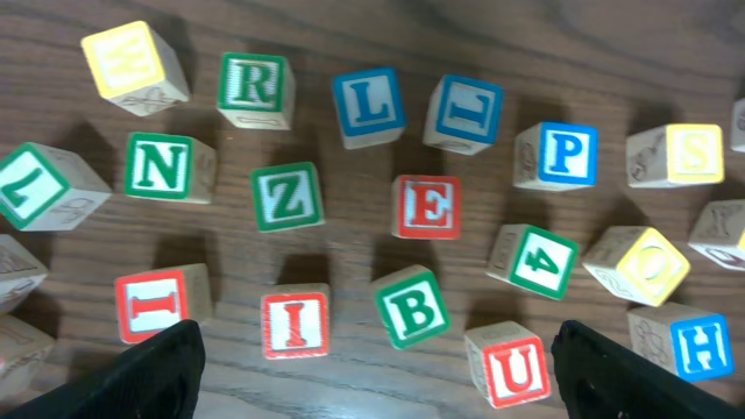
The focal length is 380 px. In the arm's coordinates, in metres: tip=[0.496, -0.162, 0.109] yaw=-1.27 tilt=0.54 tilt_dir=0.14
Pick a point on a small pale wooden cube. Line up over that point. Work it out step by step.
Small pale wooden cube: pixel (164, 297)
Going straight down, the gripper lands at: (353, 286)
Offset right in the picture ≈ -0.086 m
Offset up in the picture ≈ -0.001 m
Picture right, in the arm's axes = (cos(yaw), sin(yaw)) = (cos(-1.27), sin(-1.27)) = (0.296, -0.955)
Picture up, in the arm's axes = (-sin(yaw), cos(yaw)) = (0.955, 0.296)
Move = offset right * picture right + offset up * picture up = -0.086 * (0.296, -0.955) + (-0.001) * (0.955, 0.296) = (-0.026, 0.082) m
Target = tip + move = (0.496, -0.162) + (-0.026, 0.082) = (0.470, -0.080) m
Length of the move = sqrt((-0.026)^2 + 0.082^2) = 0.086 m
Lined up already (within 0.02 m)? 0.086 >= 0.02, so no
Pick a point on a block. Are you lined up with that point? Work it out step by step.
Block: pixel (133, 59)
Going straight down, the gripper lands at: (353, 286)
Offset right in the picture ≈ -0.105 m
Offset up in the picture ≈ 0.107 m
Picture right, in the arm's axes = (cos(yaw), sin(yaw)) = (cos(-1.27), sin(-1.27)) = (0.296, -0.955)
Picture up, in the arm's axes = (-sin(yaw), cos(yaw)) = (0.955, 0.296)
Move = offset right * picture right + offset up * picture up = -0.105 * (0.296, -0.955) + 0.107 * (0.955, 0.296) = (0.071, 0.132) m
Target = tip + move = (0.496, -0.162) + (0.071, 0.132) = (0.567, -0.030) m
Length of the move = sqrt(0.071^2 + 0.132^2) = 0.150 m
Lined up (within 0.02 m)? 0.150 >= 0.02, so no
